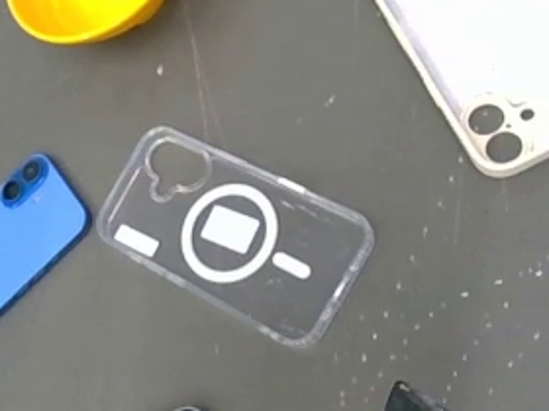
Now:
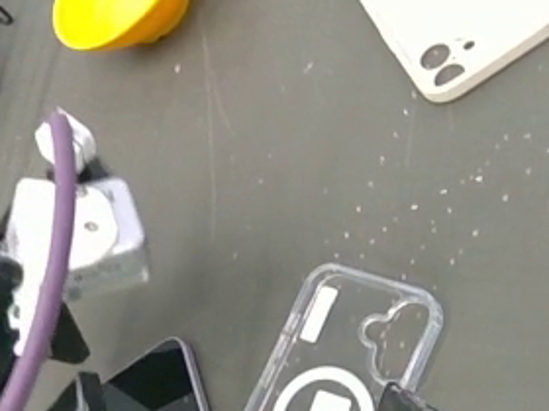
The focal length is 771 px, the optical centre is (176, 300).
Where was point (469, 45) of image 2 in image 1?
[527, 115]
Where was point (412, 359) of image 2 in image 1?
out of view
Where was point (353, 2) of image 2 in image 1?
[383, 31]
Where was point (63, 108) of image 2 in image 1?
[10, 94]
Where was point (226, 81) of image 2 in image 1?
[226, 99]
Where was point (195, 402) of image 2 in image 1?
out of view
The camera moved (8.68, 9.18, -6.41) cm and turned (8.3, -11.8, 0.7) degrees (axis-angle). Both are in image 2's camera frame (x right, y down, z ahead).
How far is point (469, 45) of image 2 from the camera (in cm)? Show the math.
In image 1: (527, 115)
Lens distortion: small
Without the rotation = (527, 115) rotated by (-8.3, 11.8, -0.7) degrees = (727, 209)
Disparity in x = 727 - 469 = 258 px
Pixels from centre = 727 - 176 = 551 px
Depth = (focal length * move right - pixels from centre * move ahead) / disparity = (771 * 8.68 - 551 * (-6.41)) / 258 = (6692.28 - (-3531.91)) / 258 = 10224.19 / 258 = 39.6 cm
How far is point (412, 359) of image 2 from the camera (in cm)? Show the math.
In image 1: out of view, so can't triangulate
Depth by eye ~ 35.6 cm
